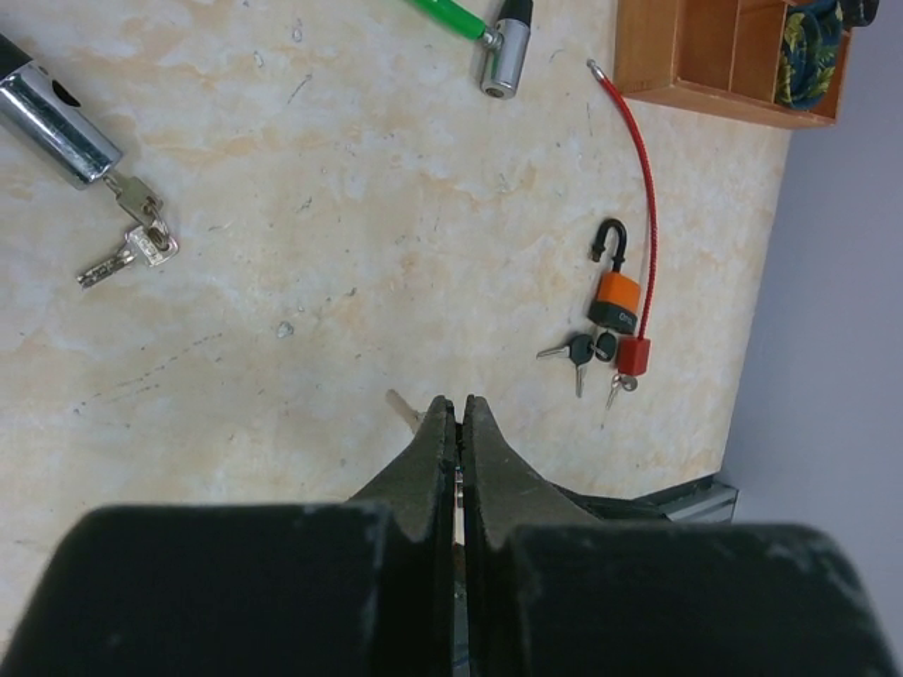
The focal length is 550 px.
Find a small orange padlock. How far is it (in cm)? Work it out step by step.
Location: (613, 310)
Edges: (612, 329), (619, 222)
Apparent span = sqrt((619 - 612)**2 + (329 - 222)**2) = 107 px
Real span ~ 8.7 cm
Depth = focal length * real span / apparent span = 550 * 8.7 / 107 = 44.7 cm
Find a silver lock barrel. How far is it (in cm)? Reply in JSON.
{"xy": [38, 112], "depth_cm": 18.9}
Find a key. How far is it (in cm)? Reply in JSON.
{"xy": [579, 351], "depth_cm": 43.8}
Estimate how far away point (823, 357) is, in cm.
65.4
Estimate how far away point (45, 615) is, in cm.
3.0
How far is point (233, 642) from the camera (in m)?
0.029
